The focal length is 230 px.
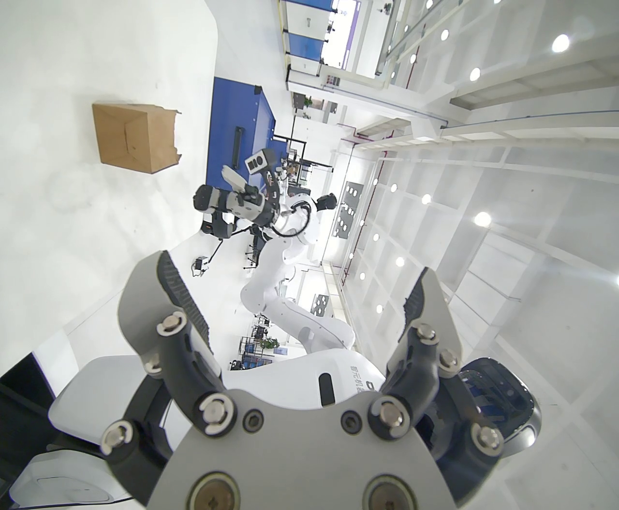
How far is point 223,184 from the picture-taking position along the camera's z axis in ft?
2.655

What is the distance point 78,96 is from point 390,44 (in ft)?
24.482

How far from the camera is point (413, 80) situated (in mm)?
5871

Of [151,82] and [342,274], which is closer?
[151,82]

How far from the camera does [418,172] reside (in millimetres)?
6136

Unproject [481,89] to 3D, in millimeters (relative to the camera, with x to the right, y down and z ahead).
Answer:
(3363, -3211, 4003)

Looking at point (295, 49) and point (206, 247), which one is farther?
point (295, 49)

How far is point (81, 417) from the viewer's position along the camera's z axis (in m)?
0.336

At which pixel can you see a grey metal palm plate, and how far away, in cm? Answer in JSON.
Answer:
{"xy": [300, 460], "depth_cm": 5.2}

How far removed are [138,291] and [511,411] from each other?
598 mm

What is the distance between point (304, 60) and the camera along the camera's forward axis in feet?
17.133

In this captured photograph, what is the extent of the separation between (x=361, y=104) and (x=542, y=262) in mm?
5104

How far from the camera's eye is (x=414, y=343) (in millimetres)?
84

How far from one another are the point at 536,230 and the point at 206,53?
16.913 ft

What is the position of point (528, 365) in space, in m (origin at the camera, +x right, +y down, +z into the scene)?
(3.582, 1.649, 3.373)

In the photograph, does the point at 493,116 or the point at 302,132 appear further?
the point at 302,132

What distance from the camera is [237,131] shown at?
754mm

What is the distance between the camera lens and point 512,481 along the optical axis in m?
2.918
